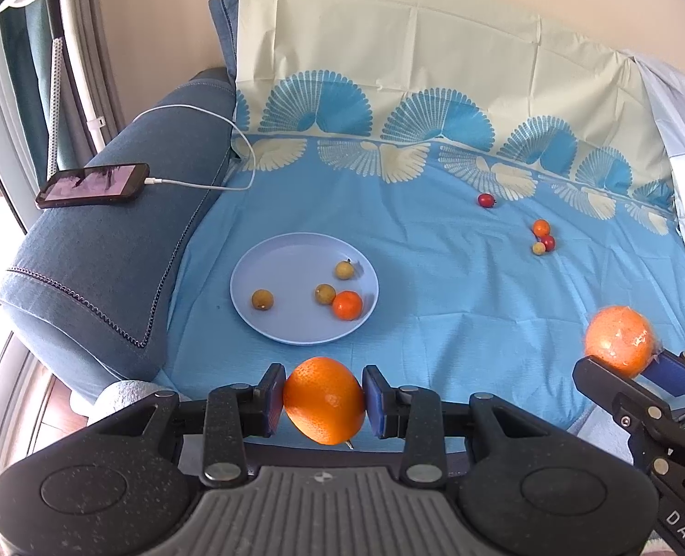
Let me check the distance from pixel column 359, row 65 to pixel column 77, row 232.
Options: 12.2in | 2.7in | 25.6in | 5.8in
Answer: 25.6in
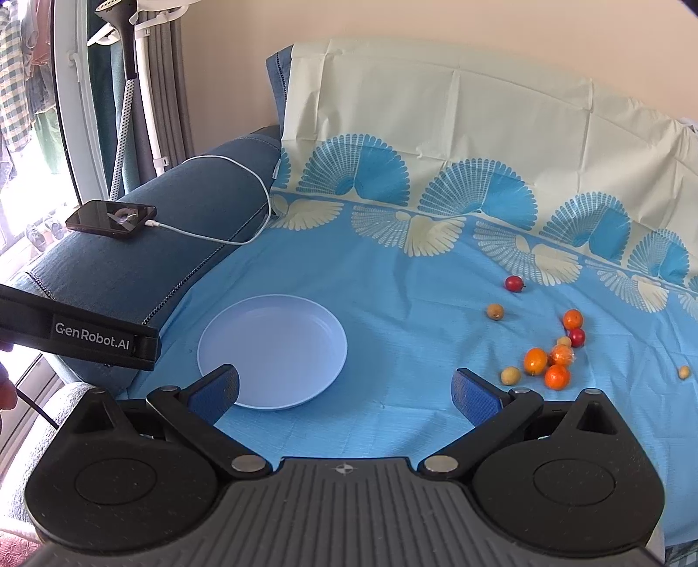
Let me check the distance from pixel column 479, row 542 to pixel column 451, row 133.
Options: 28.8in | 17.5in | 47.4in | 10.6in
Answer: 28.8in
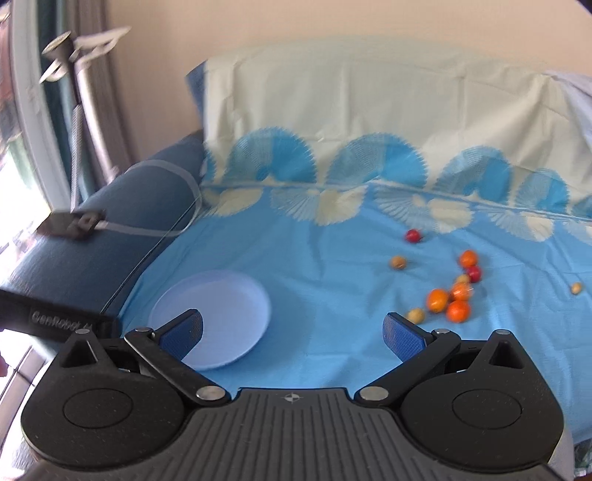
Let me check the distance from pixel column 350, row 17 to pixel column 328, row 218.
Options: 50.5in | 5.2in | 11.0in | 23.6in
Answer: 23.6in
